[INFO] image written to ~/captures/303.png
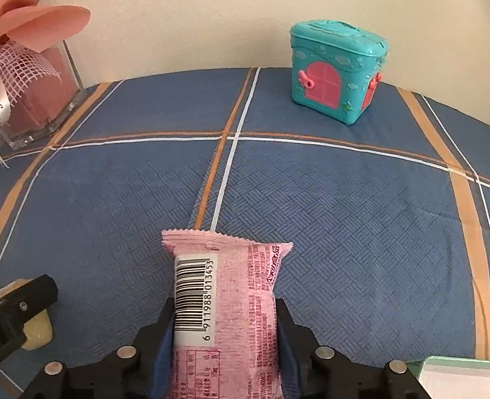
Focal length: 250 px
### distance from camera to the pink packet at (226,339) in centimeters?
Around 8.3 centimetres.

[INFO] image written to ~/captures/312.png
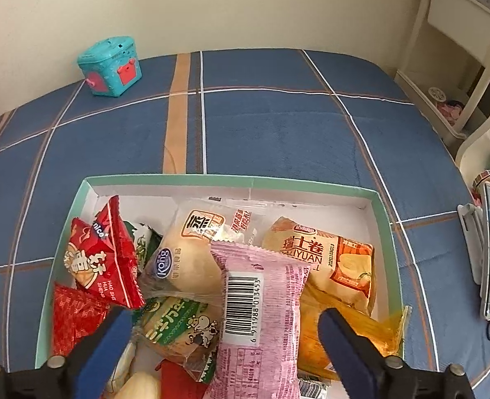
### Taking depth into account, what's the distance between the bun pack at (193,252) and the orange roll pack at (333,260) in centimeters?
Around 9.7 centimetres.

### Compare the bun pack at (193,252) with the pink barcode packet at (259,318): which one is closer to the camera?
The pink barcode packet.

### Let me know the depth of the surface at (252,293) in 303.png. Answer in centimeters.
Around 9.4 centimetres.

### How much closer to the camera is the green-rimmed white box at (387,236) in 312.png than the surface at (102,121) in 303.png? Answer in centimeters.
4.9 centimetres.

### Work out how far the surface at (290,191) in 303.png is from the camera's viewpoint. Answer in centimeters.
Around 16.5 centimetres.

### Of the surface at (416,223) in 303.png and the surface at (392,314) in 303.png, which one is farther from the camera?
The surface at (416,223) in 303.png.

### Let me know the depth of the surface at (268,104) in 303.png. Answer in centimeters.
Around 23.7 centimetres.

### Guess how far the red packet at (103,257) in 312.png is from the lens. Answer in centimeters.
Around 13.8 centimetres.

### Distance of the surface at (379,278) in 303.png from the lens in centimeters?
Around 12.6 centimetres.

